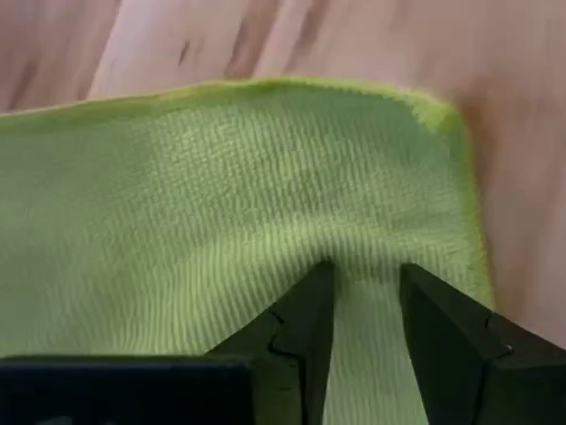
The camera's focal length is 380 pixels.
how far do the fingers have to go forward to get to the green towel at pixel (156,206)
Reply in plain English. Projected onto the approach axis, the distance from the fingertips to the green towel at pixel (156,206) comes to 1.1cm.
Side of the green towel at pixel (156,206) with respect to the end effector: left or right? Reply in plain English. Horizontally, the green towel at pixel (156,206) is offset from the gripper to the left.
